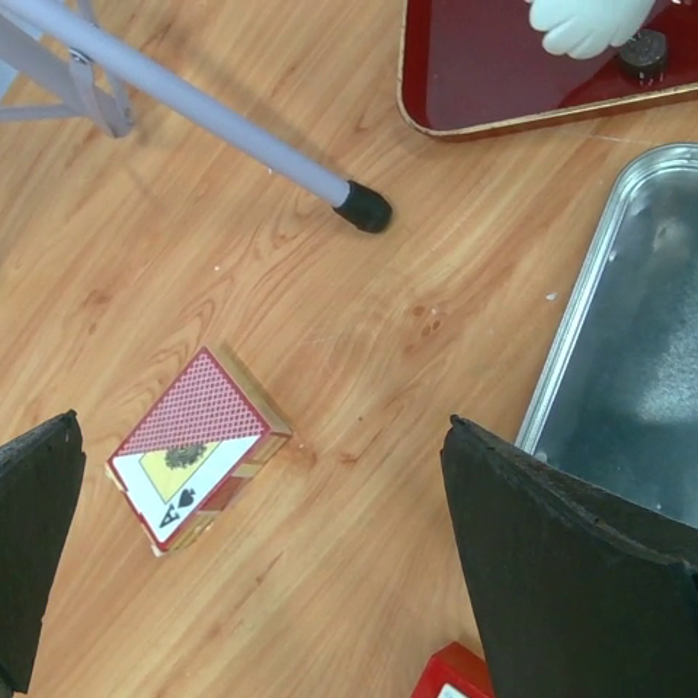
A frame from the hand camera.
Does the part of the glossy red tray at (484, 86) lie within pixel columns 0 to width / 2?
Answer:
no
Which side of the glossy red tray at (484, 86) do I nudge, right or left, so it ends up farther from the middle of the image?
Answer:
left
